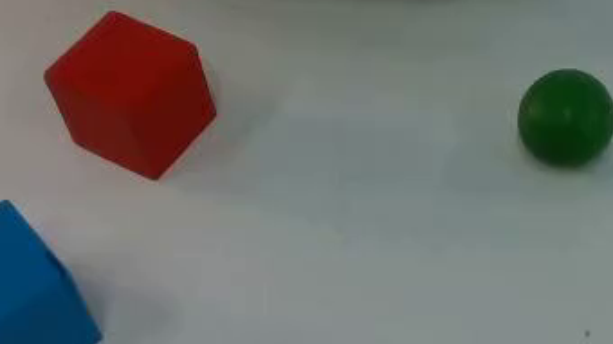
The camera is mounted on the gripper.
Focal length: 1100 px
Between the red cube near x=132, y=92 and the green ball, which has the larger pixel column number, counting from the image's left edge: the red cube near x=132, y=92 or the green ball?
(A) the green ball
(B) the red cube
A
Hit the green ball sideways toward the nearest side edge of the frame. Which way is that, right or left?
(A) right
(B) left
A
